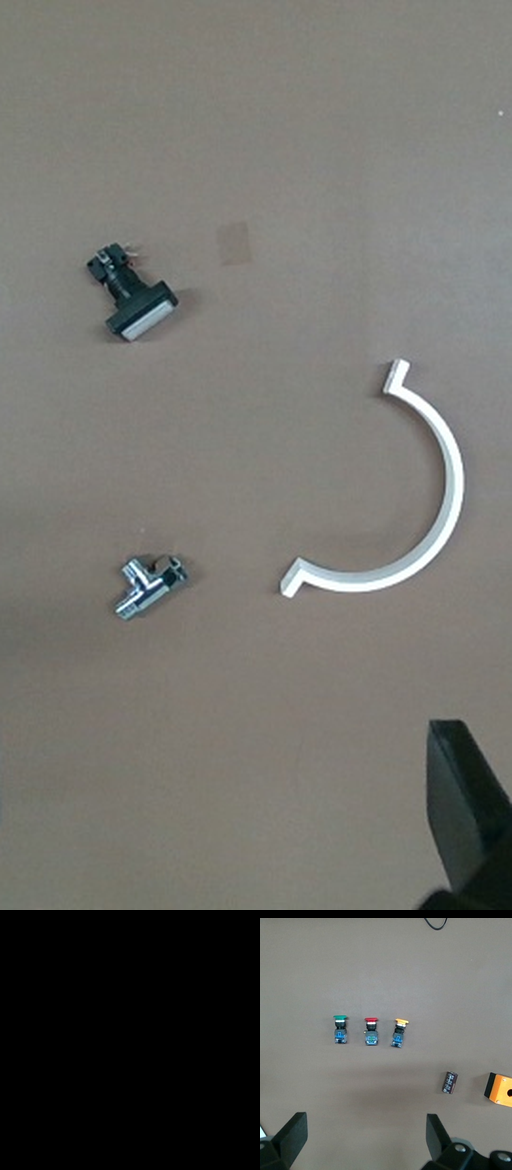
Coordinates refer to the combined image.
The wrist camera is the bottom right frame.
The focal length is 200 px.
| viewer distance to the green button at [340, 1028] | 581 millimetres. |
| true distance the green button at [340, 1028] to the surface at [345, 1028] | 21 millimetres. |
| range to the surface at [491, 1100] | 591 millimetres. |
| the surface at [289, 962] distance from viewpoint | 589 millimetres. |
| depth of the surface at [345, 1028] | 598 millimetres. |
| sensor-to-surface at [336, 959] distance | 590 millimetres. |
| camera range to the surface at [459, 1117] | 635 millimetres. |
